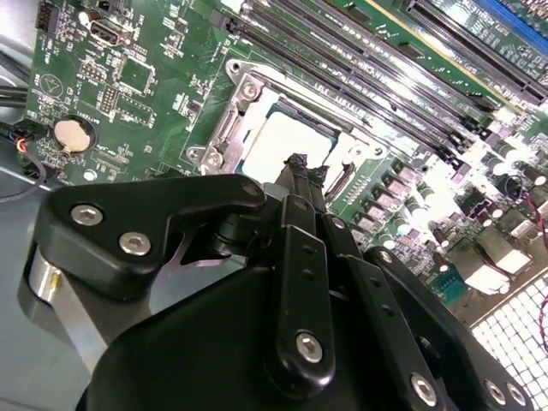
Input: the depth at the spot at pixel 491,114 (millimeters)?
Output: 174 millimeters
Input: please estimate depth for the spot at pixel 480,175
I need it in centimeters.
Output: 20.7 centimeters
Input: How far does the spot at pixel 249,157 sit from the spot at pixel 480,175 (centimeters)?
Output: 14.2 centimeters
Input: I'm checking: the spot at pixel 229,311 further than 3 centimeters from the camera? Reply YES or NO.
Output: YES
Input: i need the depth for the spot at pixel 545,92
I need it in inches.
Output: 6.7 inches
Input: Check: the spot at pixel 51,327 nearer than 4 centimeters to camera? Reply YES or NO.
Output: NO
